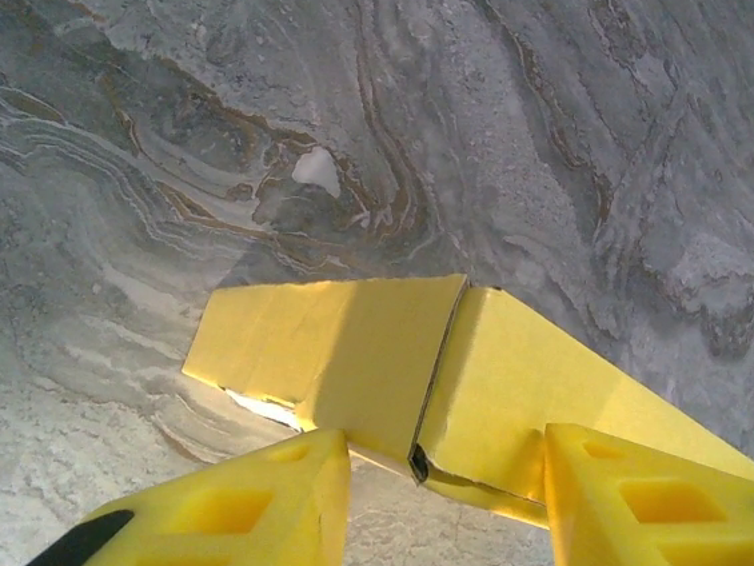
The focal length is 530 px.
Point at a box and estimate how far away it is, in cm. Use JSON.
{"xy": [443, 377], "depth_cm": 8.7}
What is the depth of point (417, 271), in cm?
24.1
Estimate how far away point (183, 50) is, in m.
0.18
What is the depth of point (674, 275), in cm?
39.0
